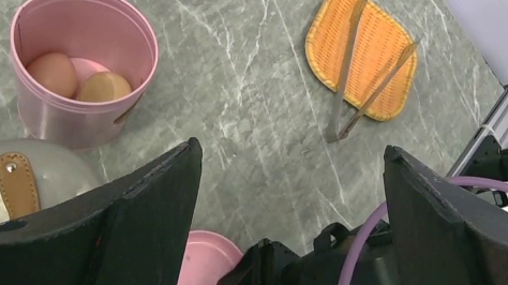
> depth from camera for the pink container at (85, 23)
38.8 centimeters
> Approach-axis distance from fingertips to the tan leather strap at (15, 178), please.
5.0 centimeters
> Left or right of the gripper: the tan leather strap at (15, 178)?
Left
> Which way to the pink container at (85, 23) from the tool tip, left or right?
Left
